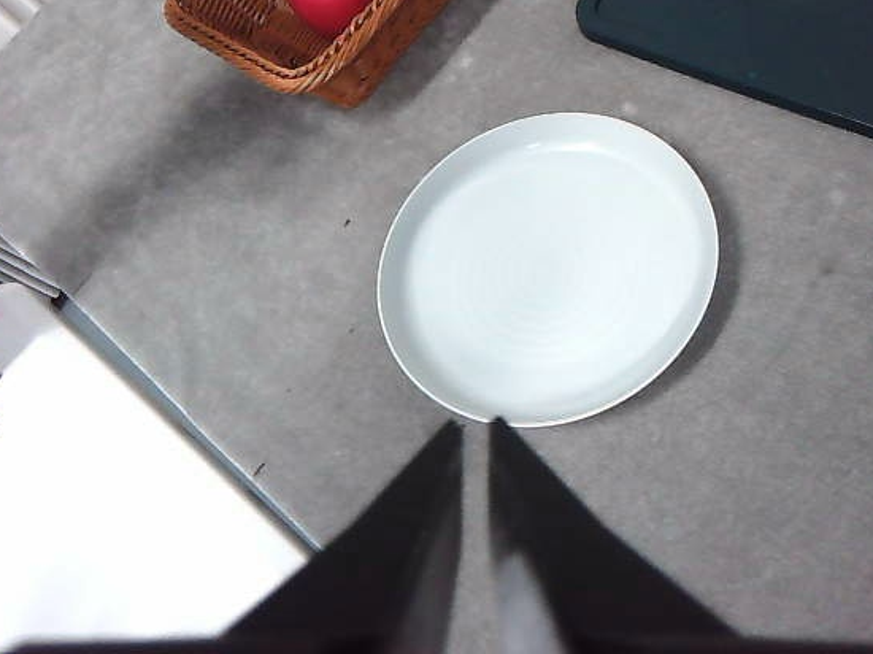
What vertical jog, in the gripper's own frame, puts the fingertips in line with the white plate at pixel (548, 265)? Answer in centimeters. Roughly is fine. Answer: 7 cm down
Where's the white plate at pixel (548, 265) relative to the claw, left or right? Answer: right
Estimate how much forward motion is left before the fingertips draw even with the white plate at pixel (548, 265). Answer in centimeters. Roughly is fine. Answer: roughly 26 cm
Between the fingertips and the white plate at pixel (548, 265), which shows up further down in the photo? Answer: the fingertips
